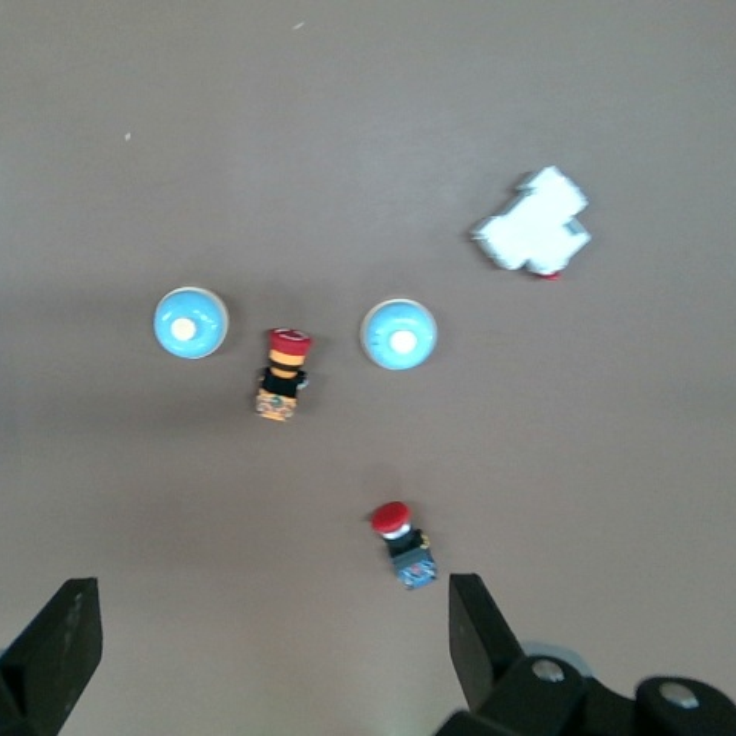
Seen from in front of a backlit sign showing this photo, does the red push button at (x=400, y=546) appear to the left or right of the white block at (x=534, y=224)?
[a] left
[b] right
[a] left

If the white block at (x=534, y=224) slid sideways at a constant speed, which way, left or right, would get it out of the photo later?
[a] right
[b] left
[b] left

